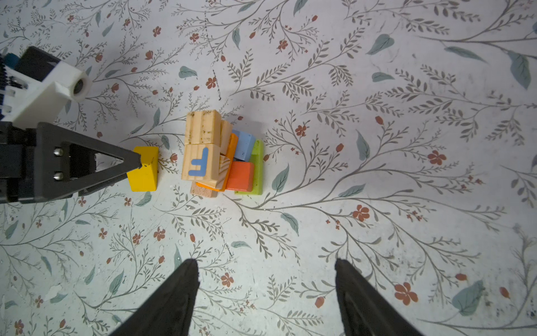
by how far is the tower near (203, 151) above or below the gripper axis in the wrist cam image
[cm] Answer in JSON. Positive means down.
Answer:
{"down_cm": -2.2}
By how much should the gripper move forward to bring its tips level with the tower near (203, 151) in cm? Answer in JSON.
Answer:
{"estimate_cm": 9.1}
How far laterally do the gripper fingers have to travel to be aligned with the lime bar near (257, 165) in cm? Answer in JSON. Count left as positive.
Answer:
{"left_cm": 0.9}
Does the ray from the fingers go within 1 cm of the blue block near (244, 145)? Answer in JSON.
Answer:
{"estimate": false}
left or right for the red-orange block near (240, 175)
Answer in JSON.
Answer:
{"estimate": "left"}
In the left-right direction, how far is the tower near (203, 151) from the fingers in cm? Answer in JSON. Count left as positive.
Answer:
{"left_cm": 5.4}
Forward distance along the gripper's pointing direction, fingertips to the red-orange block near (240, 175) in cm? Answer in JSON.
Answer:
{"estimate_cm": 11.2}
